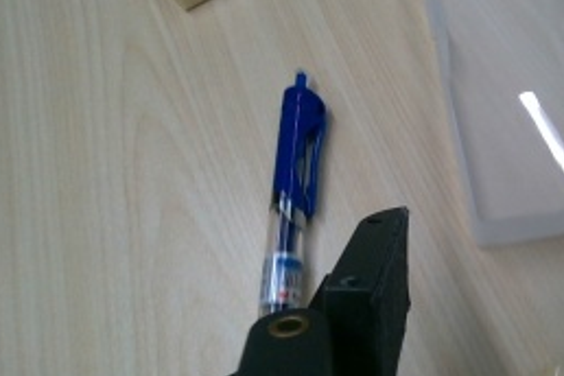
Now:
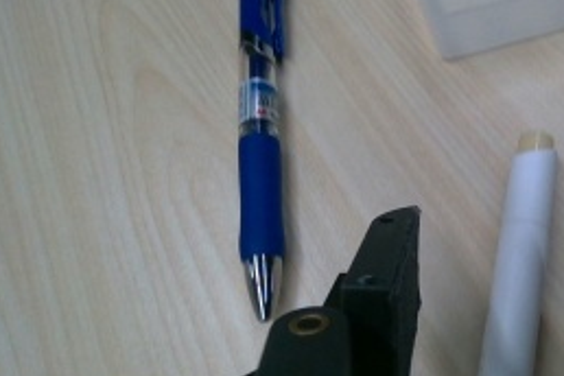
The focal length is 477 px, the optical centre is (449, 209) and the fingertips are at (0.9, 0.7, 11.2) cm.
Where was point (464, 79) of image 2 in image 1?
[494, 270]
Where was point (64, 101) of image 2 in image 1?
[88, 229]
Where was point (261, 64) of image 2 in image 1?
[290, 232]
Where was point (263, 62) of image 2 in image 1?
[292, 229]
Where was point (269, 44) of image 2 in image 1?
[301, 208]
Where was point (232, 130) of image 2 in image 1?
[252, 297]
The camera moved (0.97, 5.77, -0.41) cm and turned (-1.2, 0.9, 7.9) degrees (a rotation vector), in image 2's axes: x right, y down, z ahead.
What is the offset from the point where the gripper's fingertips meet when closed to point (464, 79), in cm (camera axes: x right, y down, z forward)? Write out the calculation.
In image 1: (494, 270)
Lens distortion: small
Without the rotation = (494, 270) rotated by (1.2, -0.9, -7.9) degrees = (494, 254)
Parallax in y = 254 - 79 = 175 px
Pixels from centre = 254 - 209 = 45 px
Depth = (focal length · move down - pixels from centre · move ahead) / parallax = (477 · 5.77 - 45 · (-0.41)) / 175 = (2752.29 - (-18.45)) / 175 = 2770.74 / 175 = 15.8 cm
Right of the camera = (x - centre x) · depth / focal length = (464 - 449) · 15.8 / 477 = 0.5 cm
Down from the camera = (y - centre y) · depth / focal length = (79 - 209) · 15.8 / 477 = -4.3 cm
Offset = (right, down, depth) - fingertips = (0.5, -4.3, 15.8) - (0.9, 0.7, 11.2) = (-0.4, -5.0, 4.6) cm
If I closed now, would that point be between the fingertips? no
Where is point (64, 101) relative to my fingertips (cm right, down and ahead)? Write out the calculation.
In image 1: (88, 229)
Lens distortion: small
Without the rotation = (88, 229) rotated by (1.2, -0.9, -7.9) degrees = (82, 270)
Parallax in y = 270 - 101 = 169 px
Pixels from centre = 270 - 209 = 61 px
Depth = (focal length · move down - pixels from centre · move ahead) / parallax = (477 · 5.77 - 61 · (-0.41)) / 169 = (2752.29 - (-25.01)) / 169 = 2777.3 / 169 = 16.4 cm
Right of the camera ≈ -13.4 cm
Down from the camera ≈ -3.8 cm
Offset = (right, down, depth) - fingertips = (-13.4, -3.8, 16.4) - (0.9, 0.7, 11.2) = (-14.3, -4.5, 5.2) cm
If I closed now, would that point be between the fingertips? no
